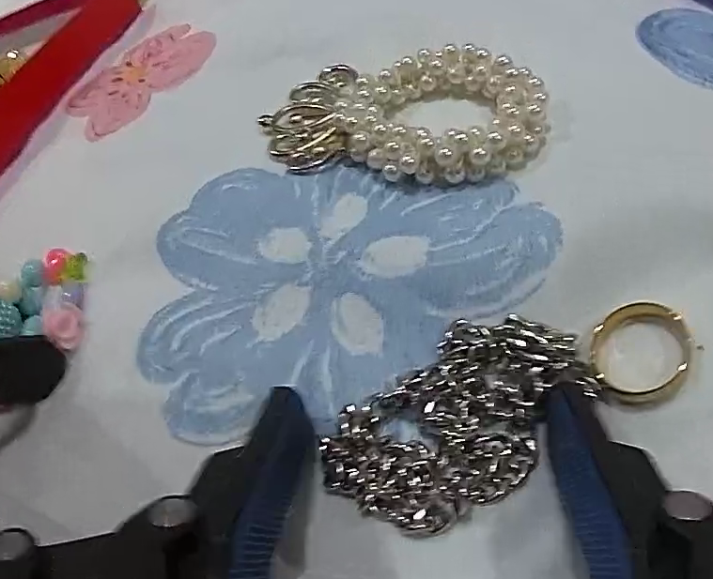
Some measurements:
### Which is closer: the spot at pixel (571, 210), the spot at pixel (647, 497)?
spot at pixel (647, 497)

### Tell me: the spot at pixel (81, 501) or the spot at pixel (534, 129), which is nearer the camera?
spot at pixel (81, 501)

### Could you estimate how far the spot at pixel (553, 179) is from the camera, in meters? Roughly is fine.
0.14

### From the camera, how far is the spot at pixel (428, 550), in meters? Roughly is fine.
0.10

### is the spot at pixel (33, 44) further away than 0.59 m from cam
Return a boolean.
false

